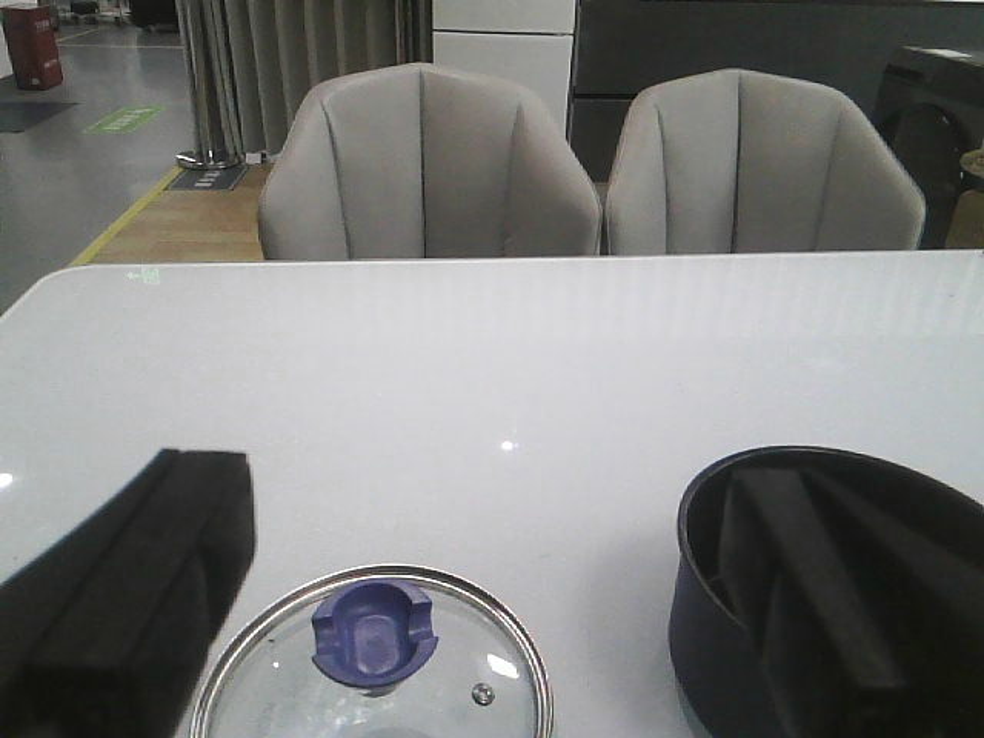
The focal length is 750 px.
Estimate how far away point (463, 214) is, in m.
1.15
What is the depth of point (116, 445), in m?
0.57
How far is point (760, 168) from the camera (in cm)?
119.5
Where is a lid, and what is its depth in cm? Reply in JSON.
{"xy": [391, 649], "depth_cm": 34.8}
